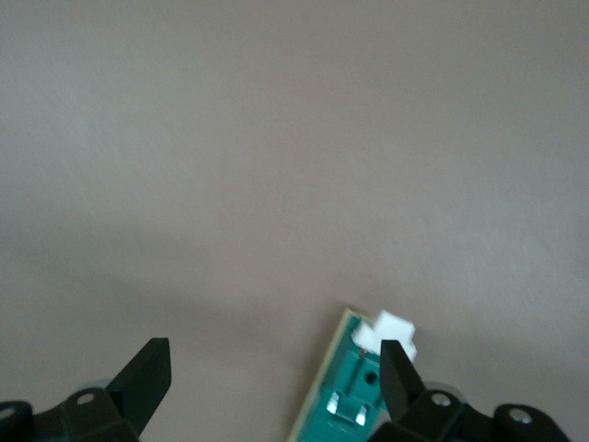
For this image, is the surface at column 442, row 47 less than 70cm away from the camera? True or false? true
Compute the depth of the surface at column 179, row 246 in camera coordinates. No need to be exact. 0.27m
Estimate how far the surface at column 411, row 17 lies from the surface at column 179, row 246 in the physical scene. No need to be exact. 0.26m
